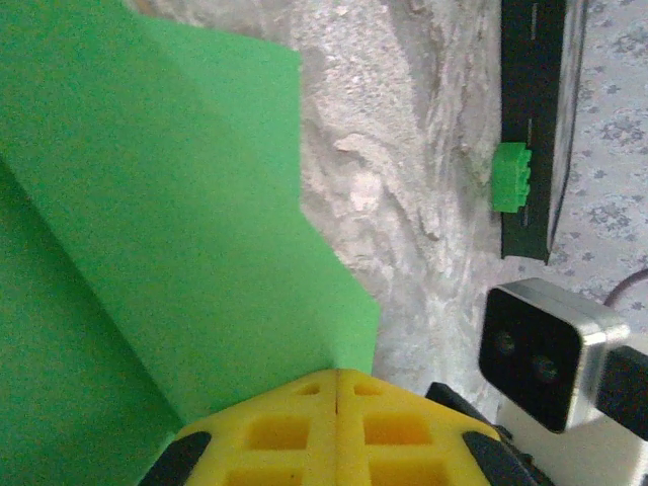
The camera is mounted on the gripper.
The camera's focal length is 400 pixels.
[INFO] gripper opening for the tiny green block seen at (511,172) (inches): 1.2
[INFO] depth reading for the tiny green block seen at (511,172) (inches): 12.2
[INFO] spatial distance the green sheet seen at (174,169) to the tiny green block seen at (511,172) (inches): 11.8
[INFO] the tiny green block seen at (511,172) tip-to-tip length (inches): 2.2
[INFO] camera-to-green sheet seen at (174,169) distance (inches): 2.5
